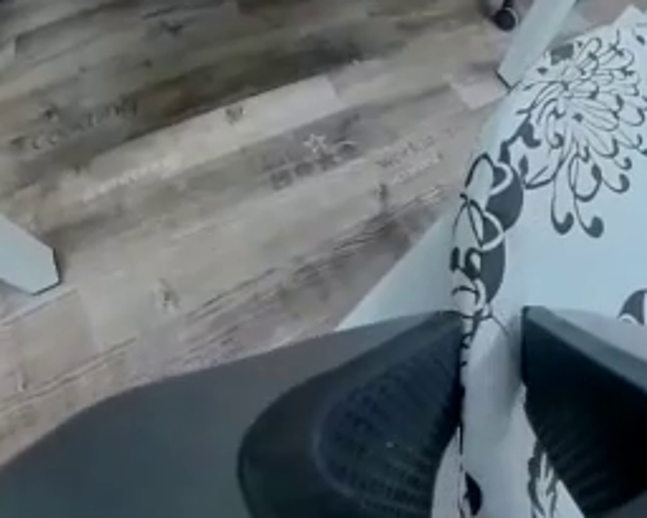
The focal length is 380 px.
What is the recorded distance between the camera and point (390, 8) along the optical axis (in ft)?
2.290

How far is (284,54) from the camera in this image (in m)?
0.664

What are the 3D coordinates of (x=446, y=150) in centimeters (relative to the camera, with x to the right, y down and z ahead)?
(19.5, -17.6, 59.8)

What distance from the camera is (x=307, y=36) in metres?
0.675

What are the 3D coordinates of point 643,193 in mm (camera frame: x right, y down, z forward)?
(117, -18, 108)

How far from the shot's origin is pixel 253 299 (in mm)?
544

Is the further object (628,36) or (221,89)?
(221,89)

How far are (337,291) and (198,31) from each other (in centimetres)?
54.5

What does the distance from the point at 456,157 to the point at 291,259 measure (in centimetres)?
30.3

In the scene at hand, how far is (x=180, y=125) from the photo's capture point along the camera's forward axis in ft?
2.044

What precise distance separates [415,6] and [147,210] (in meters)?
0.649

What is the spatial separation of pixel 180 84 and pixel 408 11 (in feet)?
1.562

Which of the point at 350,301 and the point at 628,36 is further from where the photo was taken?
the point at 350,301

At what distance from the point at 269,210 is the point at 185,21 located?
43.8 centimetres

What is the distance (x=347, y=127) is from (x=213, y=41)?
31.5cm

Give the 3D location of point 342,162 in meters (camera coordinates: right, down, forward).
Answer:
(0.024, -0.146, 0.597)

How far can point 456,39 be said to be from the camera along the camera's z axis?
67.5cm

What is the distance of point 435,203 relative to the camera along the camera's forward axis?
57.2 centimetres

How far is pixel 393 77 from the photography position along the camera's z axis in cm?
64.5

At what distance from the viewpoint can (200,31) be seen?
0.683 m

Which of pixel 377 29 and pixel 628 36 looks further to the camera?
pixel 377 29
